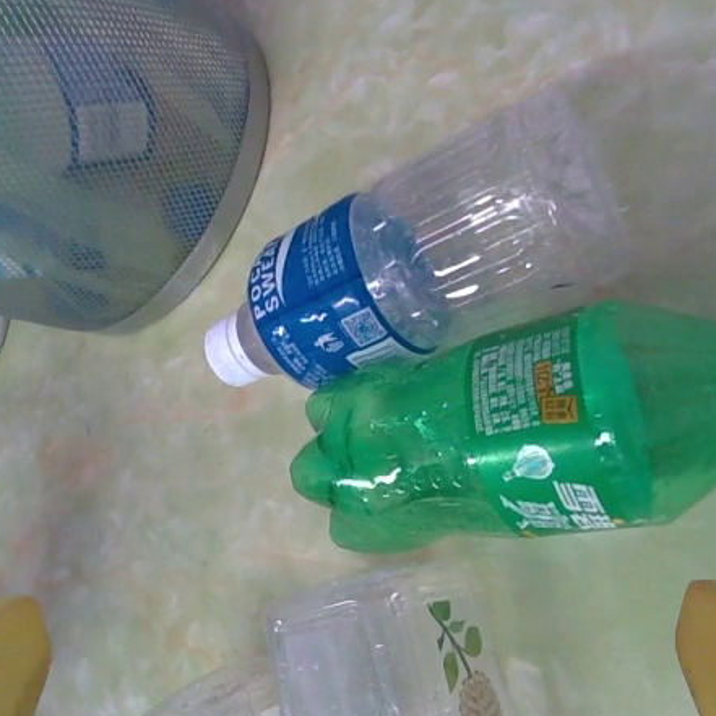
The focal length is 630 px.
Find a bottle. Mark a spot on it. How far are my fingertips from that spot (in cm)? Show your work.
Where the fingertips would meet: at (360, 620), depth ~ 9.3 cm
Bottle: at (598, 416), depth ~ 14.7 cm
Forward = object depth - fingertip depth = 14.7 - 9.3 = 5.4 cm
Right of the fingertips ~ 5.7 cm
Down from the fingertips ~ -2.6 cm
Straight-line distance = sqrt(forward**2 + right**2 + down**2) = sqrt(5.4**2 + 5.7**2 + (-2.6)**2) = 8.3 cm
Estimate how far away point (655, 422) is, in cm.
14.6
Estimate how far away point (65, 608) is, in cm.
36.1
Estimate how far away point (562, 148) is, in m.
0.176
